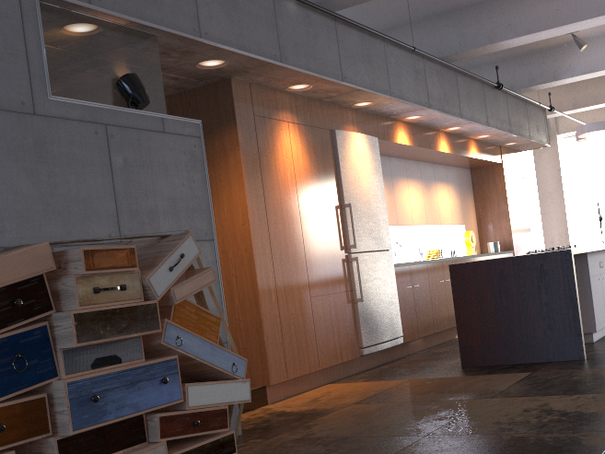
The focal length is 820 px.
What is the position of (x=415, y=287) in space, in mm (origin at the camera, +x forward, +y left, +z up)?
(9390, -1316, -705)

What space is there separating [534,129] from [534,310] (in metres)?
6.46

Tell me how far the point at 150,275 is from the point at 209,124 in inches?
130

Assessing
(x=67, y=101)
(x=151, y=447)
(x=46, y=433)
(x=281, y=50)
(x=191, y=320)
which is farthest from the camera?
(x=281, y=50)

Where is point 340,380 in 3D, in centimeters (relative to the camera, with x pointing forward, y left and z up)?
(764, -36, -146)

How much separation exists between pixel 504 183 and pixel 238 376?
9260 millimetres

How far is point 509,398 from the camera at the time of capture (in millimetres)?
5443

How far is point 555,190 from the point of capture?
17657mm

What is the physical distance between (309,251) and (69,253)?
4.10 meters

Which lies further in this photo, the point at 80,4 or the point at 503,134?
the point at 503,134

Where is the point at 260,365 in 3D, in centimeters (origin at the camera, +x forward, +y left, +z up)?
(675, 35, -115)

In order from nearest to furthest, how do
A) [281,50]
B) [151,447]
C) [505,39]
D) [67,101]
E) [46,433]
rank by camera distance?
[46,433] < [151,447] < [67,101] < [281,50] < [505,39]

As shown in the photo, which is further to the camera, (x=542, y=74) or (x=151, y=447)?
(x=542, y=74)

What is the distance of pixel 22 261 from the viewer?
3.36 metres

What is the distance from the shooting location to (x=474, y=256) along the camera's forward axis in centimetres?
1117

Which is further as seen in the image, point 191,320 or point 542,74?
point 542,74

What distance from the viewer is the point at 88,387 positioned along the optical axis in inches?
138

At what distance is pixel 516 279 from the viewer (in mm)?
7127

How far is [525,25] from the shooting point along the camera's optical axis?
371 inches

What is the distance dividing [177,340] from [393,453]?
130 cm

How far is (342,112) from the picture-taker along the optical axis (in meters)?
8.44

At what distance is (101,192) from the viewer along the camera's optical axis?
15.7 ft

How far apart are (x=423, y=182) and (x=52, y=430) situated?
8.53 meters
